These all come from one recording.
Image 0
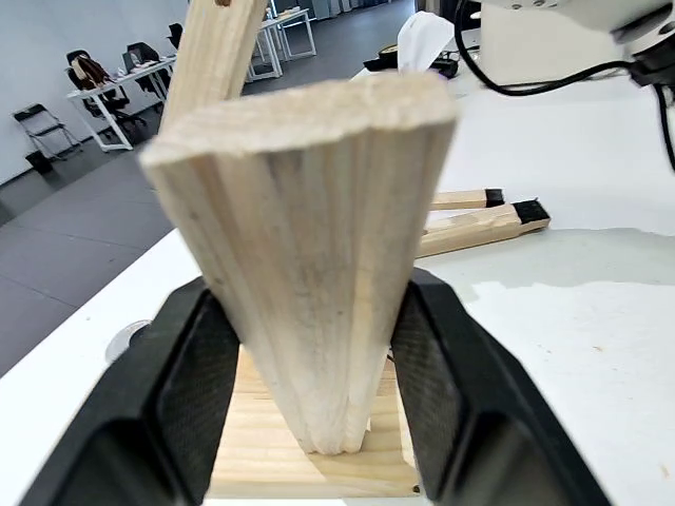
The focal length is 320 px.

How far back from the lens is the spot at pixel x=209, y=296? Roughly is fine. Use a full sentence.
The distance from the camera to the spot at pixel x=209, y=296 comes out to 7 centimeters.

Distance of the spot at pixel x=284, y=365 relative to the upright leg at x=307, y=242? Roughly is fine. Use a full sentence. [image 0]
The distance from the upright leg at x=307, y=242 to the spot at pixel x=284, y=365 is 5 centimeters.

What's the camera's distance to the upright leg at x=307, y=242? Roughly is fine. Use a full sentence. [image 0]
The camera sees the upright leg at x=307, y=242 at a depth of 6 centimeters.

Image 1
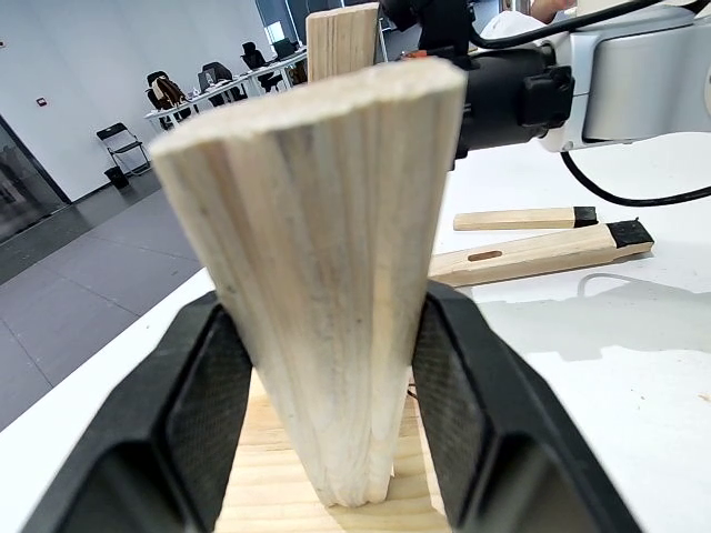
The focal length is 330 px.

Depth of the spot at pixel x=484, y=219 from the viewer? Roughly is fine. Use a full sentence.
The distance between the lens and the spot at pixel x=484, y=219 is 40 centimeters.

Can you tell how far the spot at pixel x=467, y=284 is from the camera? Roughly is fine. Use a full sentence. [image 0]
The spot at pixel x=467, y=284 sits 30 centimeters from the camera.

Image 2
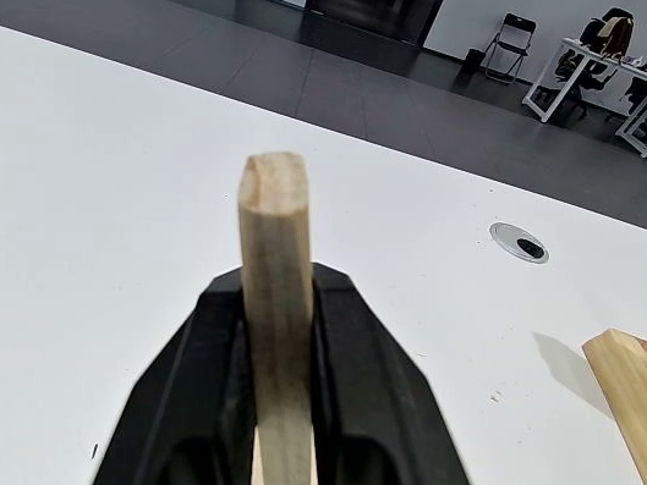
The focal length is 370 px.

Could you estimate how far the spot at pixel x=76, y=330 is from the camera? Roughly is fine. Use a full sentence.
The camera depth at the spot at pixel x=76, y=330 is 19 centimeters.

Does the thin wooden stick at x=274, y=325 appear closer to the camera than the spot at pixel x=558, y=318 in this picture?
yes

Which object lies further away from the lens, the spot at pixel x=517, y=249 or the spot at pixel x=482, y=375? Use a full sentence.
From the camera's viewpoint, the farther of the spot at pixel x=517, y=249 and the spot at pixel x=482, y=375 is the spot at pixel x=517, y=249.

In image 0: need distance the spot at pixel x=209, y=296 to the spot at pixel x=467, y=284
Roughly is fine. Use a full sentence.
The distance separating the spot at pixel x=209, y=296 and the spot at pixel x=467, y=284 is roughly 28 centimeters.

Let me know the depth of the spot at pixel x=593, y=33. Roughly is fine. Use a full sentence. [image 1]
From the lens, the spot at pixel x=593, y=33 is about 16 centimeters away.

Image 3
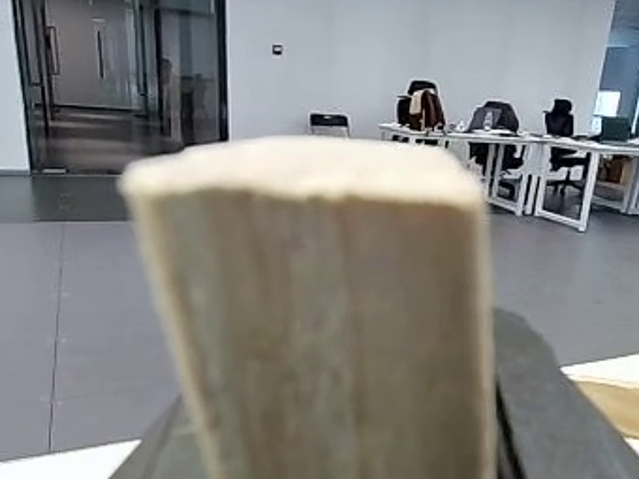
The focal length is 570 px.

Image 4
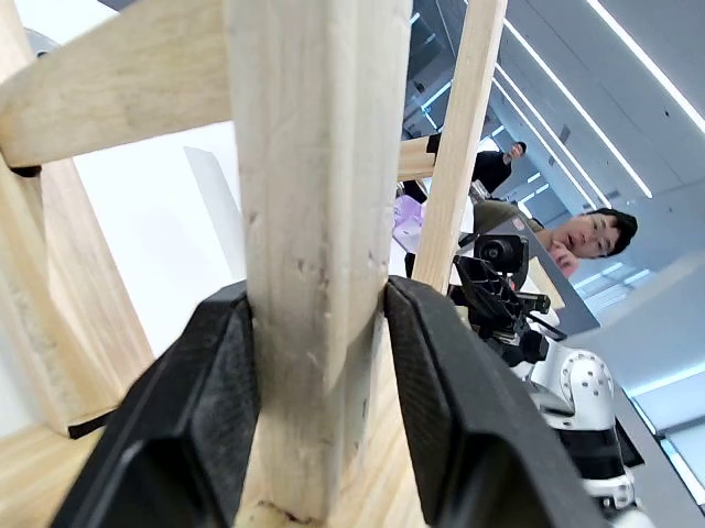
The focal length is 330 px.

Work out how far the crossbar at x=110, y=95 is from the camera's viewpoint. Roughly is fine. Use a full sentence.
From where the picture was taken, the crossbar at x=110, y=95 is about 10 centimeters away.

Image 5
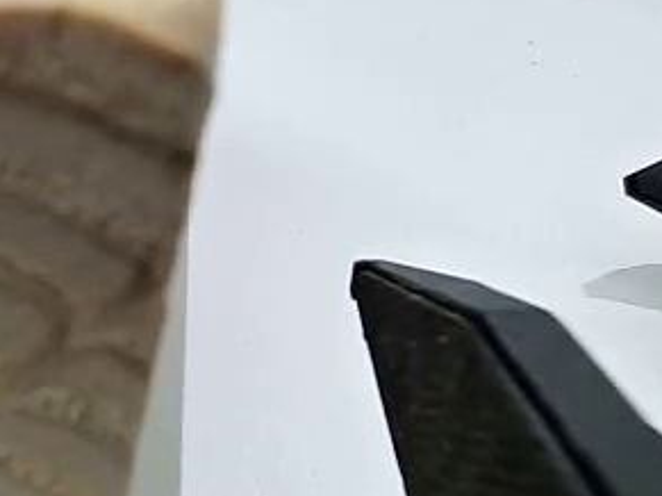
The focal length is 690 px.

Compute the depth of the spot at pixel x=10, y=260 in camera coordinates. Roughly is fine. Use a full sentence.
Measured from the camera, the spot at pixel x=10, y=260 is 5 centimeters away.

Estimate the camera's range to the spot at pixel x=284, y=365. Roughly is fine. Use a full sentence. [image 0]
The depth of the spot at pixel x=284, y=365 is 9 centimeters.

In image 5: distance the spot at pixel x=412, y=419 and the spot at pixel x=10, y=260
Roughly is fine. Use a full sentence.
The spot at pixel x=412, y=419 and the spot at pixel x=10, y=260 are 5 centimeters apart.

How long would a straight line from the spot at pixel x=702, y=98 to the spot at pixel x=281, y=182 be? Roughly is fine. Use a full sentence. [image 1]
Going straight from the spot at pixel x=702, y=98 to the spot at pixel x=281, y=182 covers 22 centimeters.

